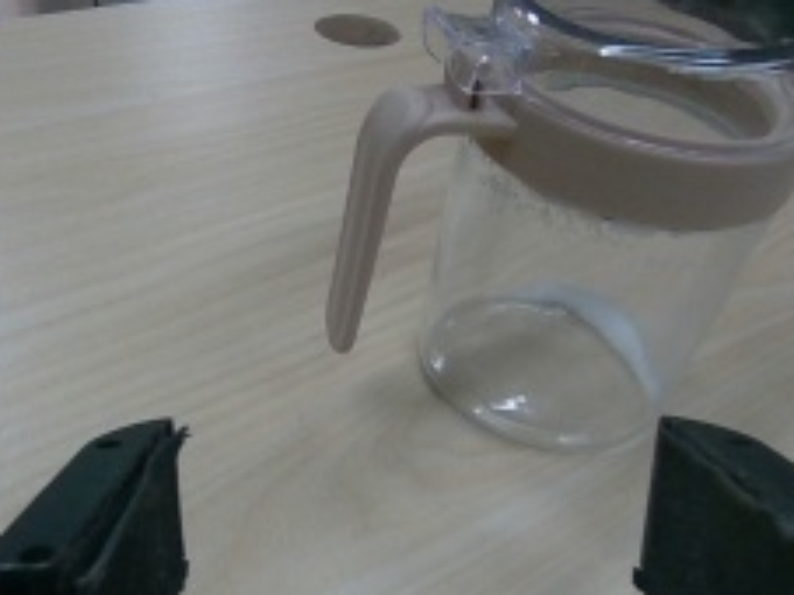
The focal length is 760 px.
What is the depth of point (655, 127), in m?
0.15
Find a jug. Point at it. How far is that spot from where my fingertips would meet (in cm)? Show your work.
Where the fingertips would meet: pixel (421, 464), depth ~ 11.4 cm
Jug: pixel (631, 103), depth ~ 15.2 cm
Ahead = object depth - fingertip depth = 15.2 - 11.4 = 3.8 cm
Right of the fingertips ~ 4.6 cm
Down from the fingertips ~ -7.0 cm
Distance = sqrt(ahead**2 + right**2 + down**2) = sqrt(3.8**2 + 4.6**2 + (-7.0)**2) = 9.2 cm
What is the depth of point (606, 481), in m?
0.21
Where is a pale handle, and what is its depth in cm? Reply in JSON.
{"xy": [414, 113], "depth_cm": 15.8}
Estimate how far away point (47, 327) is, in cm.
22.9
